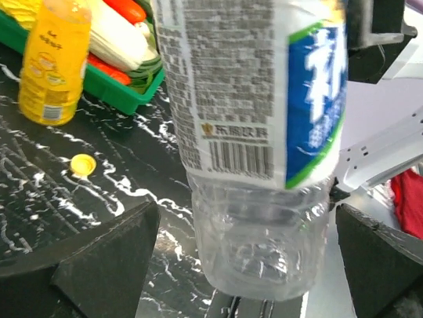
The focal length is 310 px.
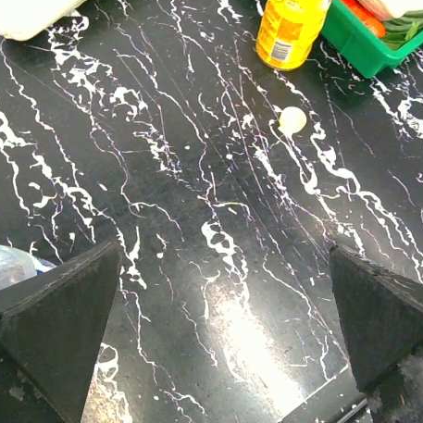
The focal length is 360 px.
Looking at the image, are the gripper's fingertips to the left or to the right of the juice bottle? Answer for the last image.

left

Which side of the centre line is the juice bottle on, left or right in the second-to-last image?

left

